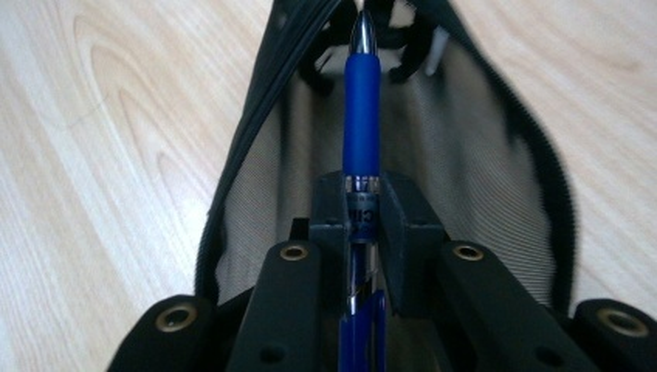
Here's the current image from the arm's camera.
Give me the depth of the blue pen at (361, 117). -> ~11.6 centimeters
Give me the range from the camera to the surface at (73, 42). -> ~20.5 centimeters
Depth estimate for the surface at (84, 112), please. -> ~18.9 centimeters
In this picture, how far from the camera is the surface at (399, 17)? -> ~13.8 centimeters
